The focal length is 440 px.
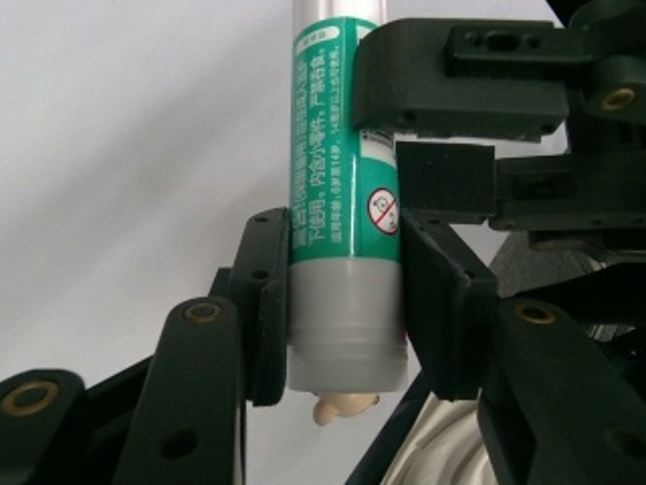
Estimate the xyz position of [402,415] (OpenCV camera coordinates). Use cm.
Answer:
(5.5, 12.0, 30.5)

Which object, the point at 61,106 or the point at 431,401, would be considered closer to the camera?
the point at 61,106

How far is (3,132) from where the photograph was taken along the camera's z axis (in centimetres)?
21.3

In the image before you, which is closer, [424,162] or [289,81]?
[424,162]

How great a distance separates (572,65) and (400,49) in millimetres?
30

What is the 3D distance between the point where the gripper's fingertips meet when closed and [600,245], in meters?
0.084

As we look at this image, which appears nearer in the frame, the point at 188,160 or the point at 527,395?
the point at 527,395

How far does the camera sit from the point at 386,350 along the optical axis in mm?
78

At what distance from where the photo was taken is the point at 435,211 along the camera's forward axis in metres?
0.126

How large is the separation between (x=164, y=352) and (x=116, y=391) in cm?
1.3

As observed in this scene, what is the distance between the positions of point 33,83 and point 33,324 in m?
0.123

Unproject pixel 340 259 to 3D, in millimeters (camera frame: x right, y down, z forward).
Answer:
(3, 3, 80)

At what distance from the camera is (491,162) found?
0.129 metres

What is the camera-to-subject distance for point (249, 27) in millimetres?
279

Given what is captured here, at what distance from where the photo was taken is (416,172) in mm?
128

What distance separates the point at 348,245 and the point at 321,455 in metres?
0.236

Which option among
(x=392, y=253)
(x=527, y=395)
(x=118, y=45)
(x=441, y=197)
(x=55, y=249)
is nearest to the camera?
(x=527, y=395)

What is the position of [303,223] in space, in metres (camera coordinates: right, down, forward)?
(-0.004, -0.004, 0.085)

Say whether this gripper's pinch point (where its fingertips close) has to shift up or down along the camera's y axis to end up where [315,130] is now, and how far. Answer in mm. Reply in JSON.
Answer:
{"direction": "up", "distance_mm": 24}

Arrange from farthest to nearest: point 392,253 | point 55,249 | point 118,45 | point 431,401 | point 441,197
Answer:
point 431,401 > point 118,45 > point 55,249 > point 441,197 > point 392,253

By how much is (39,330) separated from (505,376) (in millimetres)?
224

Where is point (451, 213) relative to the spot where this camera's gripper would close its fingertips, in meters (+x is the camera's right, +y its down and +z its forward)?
(0.029, -0.010, 0.015)

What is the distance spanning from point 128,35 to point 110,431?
0.809 feet

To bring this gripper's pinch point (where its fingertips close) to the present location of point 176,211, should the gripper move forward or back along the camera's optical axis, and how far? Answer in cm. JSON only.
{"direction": "forward", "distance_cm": 13.6}

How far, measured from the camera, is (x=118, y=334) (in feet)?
0.748

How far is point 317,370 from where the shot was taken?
0.077 meters

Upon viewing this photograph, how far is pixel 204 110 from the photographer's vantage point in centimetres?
26.1
